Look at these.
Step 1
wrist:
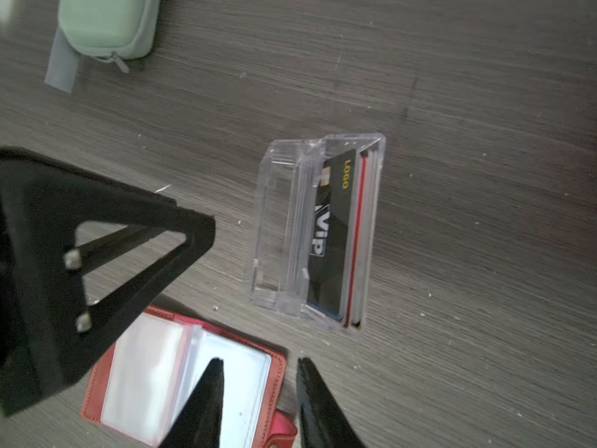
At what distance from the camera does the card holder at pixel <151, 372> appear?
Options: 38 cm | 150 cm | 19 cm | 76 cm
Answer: 19 cm
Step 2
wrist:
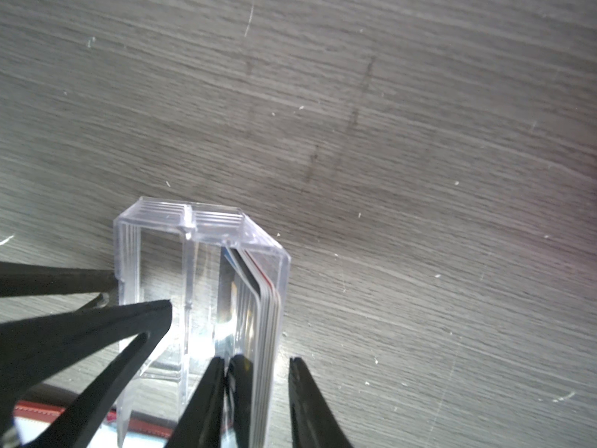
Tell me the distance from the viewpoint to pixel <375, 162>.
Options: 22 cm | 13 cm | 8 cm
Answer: 13 cm
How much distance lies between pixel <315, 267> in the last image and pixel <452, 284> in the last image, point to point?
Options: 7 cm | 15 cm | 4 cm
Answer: 7 cm
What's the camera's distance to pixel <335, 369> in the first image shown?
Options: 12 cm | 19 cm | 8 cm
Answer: 19 cm
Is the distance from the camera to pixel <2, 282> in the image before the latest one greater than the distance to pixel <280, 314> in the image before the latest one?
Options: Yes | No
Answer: No
